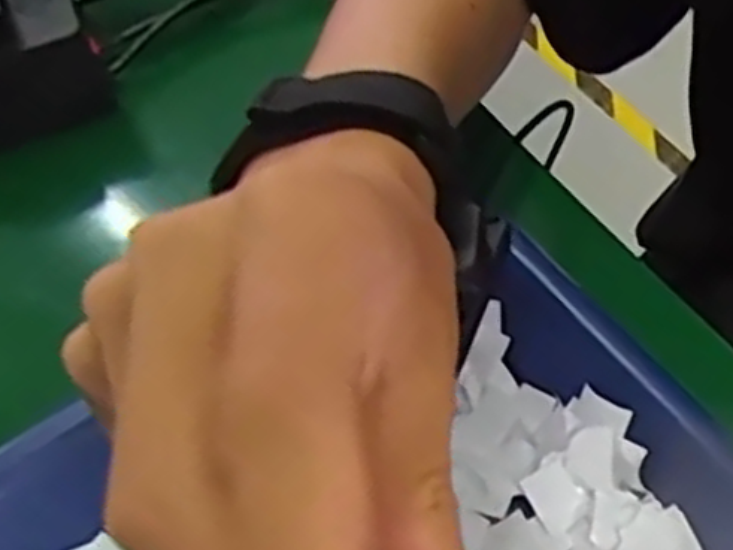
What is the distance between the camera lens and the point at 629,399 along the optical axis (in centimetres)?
30.7

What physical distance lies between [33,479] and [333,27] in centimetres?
17.1

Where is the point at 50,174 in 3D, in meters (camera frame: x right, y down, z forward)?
(-0.135, -0.042, 0.444)

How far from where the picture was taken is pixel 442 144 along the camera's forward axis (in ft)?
0.839

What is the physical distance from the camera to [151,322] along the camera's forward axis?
168mm

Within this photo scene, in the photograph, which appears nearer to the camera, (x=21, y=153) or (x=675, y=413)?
(x=675, y=413)

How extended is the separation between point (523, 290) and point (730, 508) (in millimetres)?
92

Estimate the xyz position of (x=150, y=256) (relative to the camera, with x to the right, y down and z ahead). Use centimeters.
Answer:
(-3.6, -0.3, 17.2)

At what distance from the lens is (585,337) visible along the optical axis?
0.311m

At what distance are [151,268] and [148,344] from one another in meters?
0.014

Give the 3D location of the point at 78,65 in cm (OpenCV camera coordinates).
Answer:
(-11.4, -8.3, 41.6)

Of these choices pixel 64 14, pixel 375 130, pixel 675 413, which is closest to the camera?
pixel 375 130

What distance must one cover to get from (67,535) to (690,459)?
199mm

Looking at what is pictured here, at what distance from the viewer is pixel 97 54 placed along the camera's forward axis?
0.423 meters

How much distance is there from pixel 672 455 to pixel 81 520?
0.189 metres

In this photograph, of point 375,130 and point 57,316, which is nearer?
point 375,130

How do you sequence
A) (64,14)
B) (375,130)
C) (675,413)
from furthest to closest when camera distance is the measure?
(64,14)
(675,413)
(375,130)

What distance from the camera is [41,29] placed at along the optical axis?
394 mm

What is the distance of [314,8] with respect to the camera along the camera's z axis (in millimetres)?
479

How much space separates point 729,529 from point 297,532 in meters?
0.203

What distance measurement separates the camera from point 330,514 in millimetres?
130

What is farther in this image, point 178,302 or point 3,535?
point 3,535

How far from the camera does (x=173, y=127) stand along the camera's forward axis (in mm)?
464
